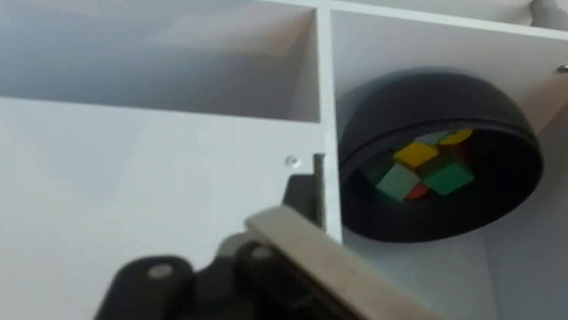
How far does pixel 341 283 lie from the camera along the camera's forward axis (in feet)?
0.31

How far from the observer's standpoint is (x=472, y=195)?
50.7 centimetres

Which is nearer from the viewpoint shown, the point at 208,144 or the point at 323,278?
the point at 323,278

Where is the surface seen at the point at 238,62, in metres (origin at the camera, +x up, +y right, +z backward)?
(0.075, -0.034, -0.446)

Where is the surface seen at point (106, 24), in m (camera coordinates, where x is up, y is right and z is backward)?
(0.095, -0.123, -0.415)

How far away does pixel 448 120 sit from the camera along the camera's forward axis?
39.8 centimetres

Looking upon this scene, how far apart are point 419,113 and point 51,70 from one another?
27.7 cm

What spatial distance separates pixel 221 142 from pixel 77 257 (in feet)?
0.29

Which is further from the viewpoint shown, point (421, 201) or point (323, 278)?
point (421, 201)

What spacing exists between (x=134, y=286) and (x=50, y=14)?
0.35 metres

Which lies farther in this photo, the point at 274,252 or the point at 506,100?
the point at 506,100

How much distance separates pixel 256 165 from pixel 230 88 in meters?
0.17

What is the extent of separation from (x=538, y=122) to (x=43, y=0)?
41.6 centimetres

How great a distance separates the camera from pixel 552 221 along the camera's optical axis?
0.50 m

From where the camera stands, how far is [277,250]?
0.11 metres

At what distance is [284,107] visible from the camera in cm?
49.1

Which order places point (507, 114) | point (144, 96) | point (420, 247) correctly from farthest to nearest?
point (420, 247)
point (144, 96)
point (507, 114)

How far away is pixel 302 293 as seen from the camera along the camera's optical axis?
0.10 meters

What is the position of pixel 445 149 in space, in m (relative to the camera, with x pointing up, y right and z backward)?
(0.009, 0.141, -0.490)

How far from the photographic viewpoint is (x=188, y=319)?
4.10 inches

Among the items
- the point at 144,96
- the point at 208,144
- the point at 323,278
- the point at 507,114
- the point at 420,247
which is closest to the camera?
the point at 323,278

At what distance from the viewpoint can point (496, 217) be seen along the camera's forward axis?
499 millimetres

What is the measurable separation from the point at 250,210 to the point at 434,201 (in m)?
0.27
